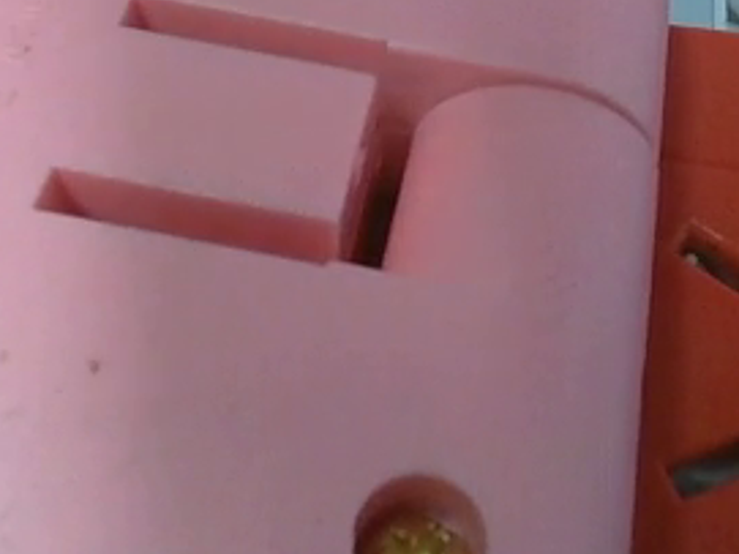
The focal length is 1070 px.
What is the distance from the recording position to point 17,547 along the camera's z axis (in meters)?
0.050

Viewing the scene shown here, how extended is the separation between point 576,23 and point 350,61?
0.047 ft

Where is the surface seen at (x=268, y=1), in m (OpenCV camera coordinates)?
(-0.006, -0.016, 0.063)

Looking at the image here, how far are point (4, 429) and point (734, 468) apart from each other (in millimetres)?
44

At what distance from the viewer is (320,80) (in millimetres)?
61

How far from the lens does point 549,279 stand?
57 millimetres

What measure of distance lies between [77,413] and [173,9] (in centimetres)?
2.5

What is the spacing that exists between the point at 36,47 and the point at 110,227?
0.042 feet

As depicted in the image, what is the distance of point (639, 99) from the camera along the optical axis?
6.4 cm

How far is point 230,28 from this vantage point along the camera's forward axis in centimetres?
6.3

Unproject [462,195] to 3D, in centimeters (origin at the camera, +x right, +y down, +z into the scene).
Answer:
(0.5, -0.5, 5.9)

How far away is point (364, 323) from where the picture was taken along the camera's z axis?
0.055 m

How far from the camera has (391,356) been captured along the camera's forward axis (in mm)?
55

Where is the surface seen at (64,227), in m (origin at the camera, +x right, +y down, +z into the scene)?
(-0.016, -0.003, 0.057)

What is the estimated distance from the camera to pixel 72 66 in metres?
0.061

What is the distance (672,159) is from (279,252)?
3.2 centimetres

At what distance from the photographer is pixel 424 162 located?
0.061 meters

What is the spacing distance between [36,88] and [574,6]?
32 millimetres
